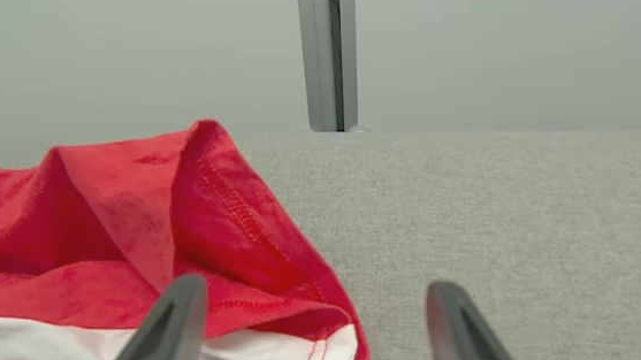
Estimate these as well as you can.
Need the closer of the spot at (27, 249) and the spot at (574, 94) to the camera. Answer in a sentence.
Comparing the spot at (27, 249) and the spot at (574, 94), the smaller distance from the camera belongs to the spot at (27, 249).
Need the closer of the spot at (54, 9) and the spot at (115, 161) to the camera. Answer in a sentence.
Comparing the spot at (54, 9) and the spot at (115, 161), the smaller distance from the camera belongs to the spot at (115, 161).
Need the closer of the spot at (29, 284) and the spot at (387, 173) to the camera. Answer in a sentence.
Comparing the spot at (29, 284) and the spot at (387, 173), the smaller distance from the camera belongs to the spot at (29, 284).
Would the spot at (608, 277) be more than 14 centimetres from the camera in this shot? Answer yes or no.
yes
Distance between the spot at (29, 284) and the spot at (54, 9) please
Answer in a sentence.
Going straight from the spot at (29, 284) to the spot at (54, 9) covers 60.8 centimetres.
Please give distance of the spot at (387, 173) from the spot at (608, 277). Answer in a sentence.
The spot at (387, 173) and the spot at (608, 277) are 14.9 centimetres apart.
